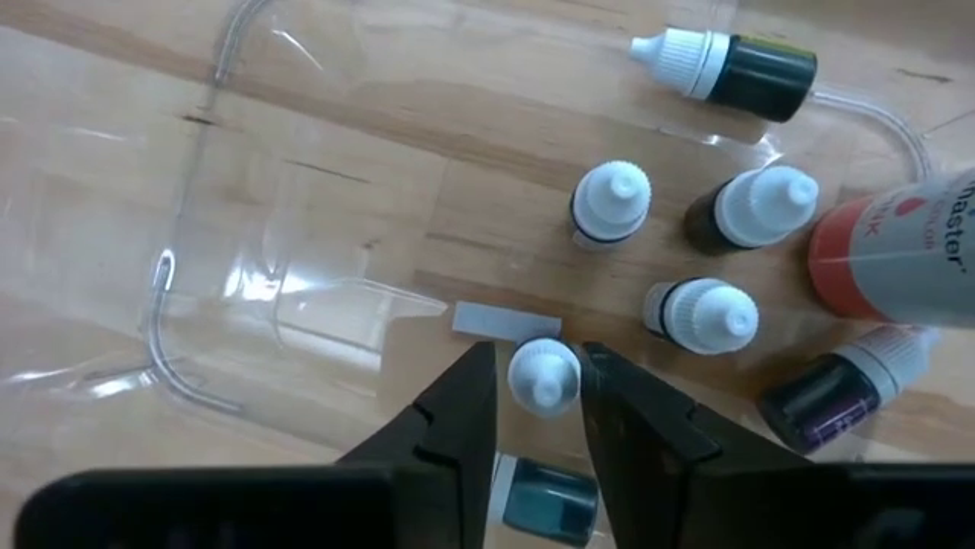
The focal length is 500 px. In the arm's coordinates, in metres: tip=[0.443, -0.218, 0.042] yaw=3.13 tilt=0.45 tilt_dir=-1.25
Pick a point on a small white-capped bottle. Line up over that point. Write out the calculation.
Small white-capped bottle: pixel (543, 375)
Where the gripper would land: (544, 360)
Error right in the image ~ 0.000 m
Error up in the image ~ -0.003 m
Image right, in the arm's axes = (cos(yaw), sin(yaw)) = (cos(3.13), sin(3.13)) = (-1.000, 0.012)
Image up, in the arm's axes = (-sin(yaw), cos(yaw)) = (-0.012, -1.000)
Move = error right * image right + error up * image up = 0.000 * (-1.000, 0.012) + (-0.003) * (-0.012, -1.000) = (0.000, 0.003) m
New position = tip + move = (0.443, -0.218) + (0.000, 0.003) = (0.443, -0.215) m
Length of the move = sqrt(0.000**2 + 0.003**2) = 0.003 m
Lined up before the move (within 0.02 m)? 0.003 < 0.02, so yes
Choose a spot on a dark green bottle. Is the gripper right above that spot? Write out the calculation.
Dark green bottle: pixel (732, 67)
Where the gripper would land: (544, 360)
Error right in the image ~ 0.049 m
Error up in the image ~ 0.076 m
Image right, in the arm's axes = (cos(yaw), sin(yaw)) = (cos(3.13), sin(3.13)) = (-1.000, 0.012)
Image up, in the arm's axes = (-sin(yaw), cos(yaw)) = (-0.012, -1.000)
Move = error right * image right + error up * image up = 0.049 * (-1.000, 0.012) + 0.076 * (-0.012, -1.000) = (-0.050, -0.075) m
New position = tip + move = (0.443, -0.218) + (-0.050, -0.075) = (0.393, -0.293) m
Length of the move = sqrt((-0.050)**2 + (-0.075)**2) = 0.090 m
Lined up (within 0.02 m)? 0.090 >= 0.02, so no
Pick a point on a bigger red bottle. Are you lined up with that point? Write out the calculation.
Bigger red bottle: pixel (899, 250)
Where the gripper would land: (544, 360)
Error right in the image ~ 0.077 m
Error up in the image ~ 0.024 m
Image right, in the arm's axes = (cos(yaw), sin(yaw)) = (cos(3.13), sin(3.13)) = (-1.000, 0.012)
Image up, in the arm's axes = (-sin(yaw), cos(yaw)) = (-0.012, -1.000)
Move = error right * image right + error up * image up = 0.077 * (-1.000, 0.012) + 0.024 * (-0.012, -1.000) = (-0.077, -0.023) m
New position = tip + move = (0.443, -0.218) + (-0.077, -0.023) = (0.366, -0.241) m
Length of the move = sqrt((-0.077)**2 + (-0.023)**2) = 0.080 m
Lined up (within 0.02 m)? 0.080 >= 0.02, so no
